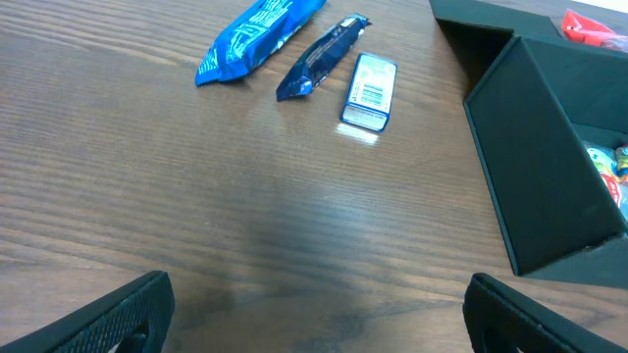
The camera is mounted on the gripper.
From the end effector fingertips to the blue packet at <310, 70> it is 8 inches.
